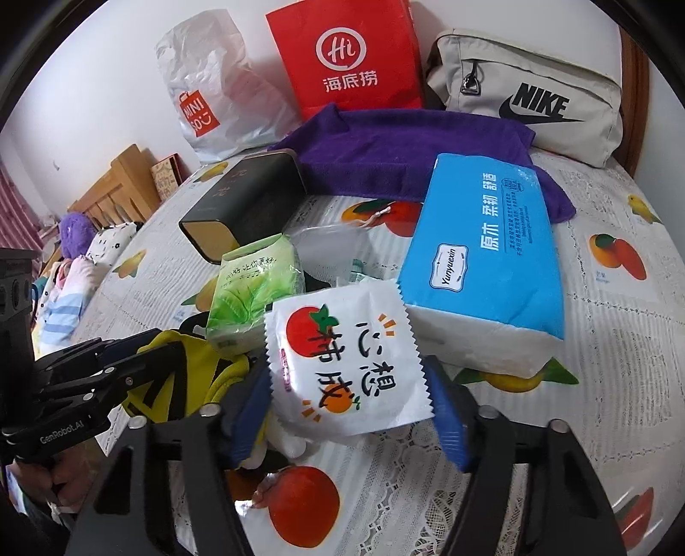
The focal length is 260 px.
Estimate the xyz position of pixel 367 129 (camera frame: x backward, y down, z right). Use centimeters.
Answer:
(-37.6, -26.6, 3.1)

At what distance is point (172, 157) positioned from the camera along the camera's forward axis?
2.170ft

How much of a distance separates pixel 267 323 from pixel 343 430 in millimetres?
55

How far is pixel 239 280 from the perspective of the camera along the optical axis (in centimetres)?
13.7

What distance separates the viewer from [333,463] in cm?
12.5

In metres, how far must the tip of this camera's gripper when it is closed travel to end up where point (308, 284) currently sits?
0.056

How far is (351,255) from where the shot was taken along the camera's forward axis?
0.218 metres

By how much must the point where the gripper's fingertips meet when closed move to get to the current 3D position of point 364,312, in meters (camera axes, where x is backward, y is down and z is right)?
(0.019, -0.027, 0.006)

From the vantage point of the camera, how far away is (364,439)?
0.130 metres

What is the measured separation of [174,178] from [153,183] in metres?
0.147

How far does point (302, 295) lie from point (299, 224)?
0.163m

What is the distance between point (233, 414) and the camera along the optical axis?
0.071m

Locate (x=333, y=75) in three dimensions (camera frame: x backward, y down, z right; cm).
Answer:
(-33.9, -36.9, -2.5)

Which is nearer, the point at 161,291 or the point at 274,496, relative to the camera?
the point at 274,496

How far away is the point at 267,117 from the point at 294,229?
31.2 centimetres

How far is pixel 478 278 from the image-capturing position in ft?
0.363

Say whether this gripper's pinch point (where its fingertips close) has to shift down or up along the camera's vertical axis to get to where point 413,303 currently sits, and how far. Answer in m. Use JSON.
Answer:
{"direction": "up", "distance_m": 0.031}

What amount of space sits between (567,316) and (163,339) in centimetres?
27.3

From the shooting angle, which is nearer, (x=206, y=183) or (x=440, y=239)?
(x=440, y=239)

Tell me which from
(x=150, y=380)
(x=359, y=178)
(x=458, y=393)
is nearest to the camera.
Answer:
(x=458, y=393)

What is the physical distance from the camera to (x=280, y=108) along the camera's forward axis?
15.94 inches

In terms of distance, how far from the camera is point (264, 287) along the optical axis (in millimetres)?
135

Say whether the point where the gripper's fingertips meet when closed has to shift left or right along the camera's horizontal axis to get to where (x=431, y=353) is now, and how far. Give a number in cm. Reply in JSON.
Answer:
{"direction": "right", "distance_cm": 4.7}

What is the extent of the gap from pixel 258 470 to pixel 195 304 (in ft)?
0.540

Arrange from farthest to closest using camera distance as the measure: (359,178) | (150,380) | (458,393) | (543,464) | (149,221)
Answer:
(149,221) > (359,178) > (150,380) > (458,393) > (543,464)

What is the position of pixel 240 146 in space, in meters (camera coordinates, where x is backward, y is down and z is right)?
(-0.423, -0.280, -0.209)

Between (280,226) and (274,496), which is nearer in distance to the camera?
(274,496)
